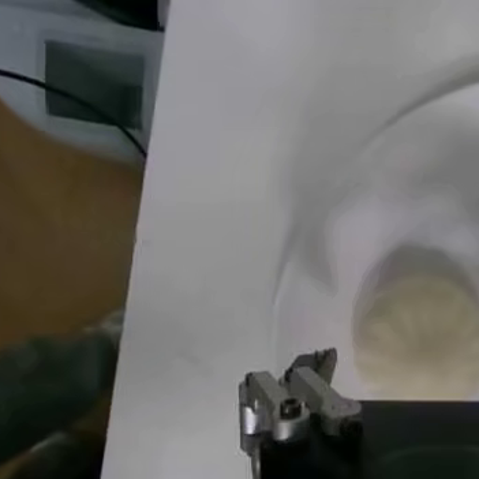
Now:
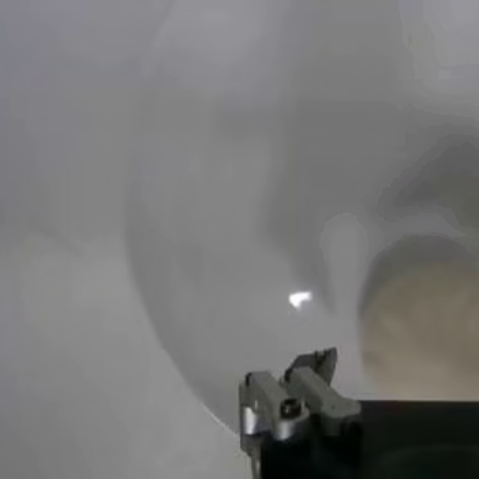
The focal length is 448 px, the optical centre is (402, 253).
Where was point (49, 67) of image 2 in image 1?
[207, 217]
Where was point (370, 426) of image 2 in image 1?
on the gripper
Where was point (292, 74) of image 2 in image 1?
[422, 234]
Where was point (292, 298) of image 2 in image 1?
hidden
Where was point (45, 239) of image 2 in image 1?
[191, 364]
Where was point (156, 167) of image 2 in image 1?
[302, 316]
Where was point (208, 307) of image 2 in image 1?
hidden
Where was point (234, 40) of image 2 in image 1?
[376, 208]
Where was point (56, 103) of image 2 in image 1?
[210, 247]
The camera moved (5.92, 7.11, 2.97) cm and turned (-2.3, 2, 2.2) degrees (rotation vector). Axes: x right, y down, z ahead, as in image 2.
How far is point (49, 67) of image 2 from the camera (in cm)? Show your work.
Same point in image 1: (207, 217)
Lens distortion: small
Corrected for the turn = (207, 217) rotated by (2.3, -2, -2.2) degrees = (186, 206)
Parallax in y = 206 − 67 = 139 px
Pixels from centre = 206 − 253 = -47 px
Depth = (focal length × move down − pixels from centre × move ahead) / parallax = (448 × 7.11 − (-47) × 2.97) / 139 = (3185.28 − (-139.59)) / 139 = 3324.87 / 139 = 23.9 cm
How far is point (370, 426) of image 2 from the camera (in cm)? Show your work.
Same point in image 1: it moves with the camera, so can't triangulate
Depth ≈ 15.1 cm
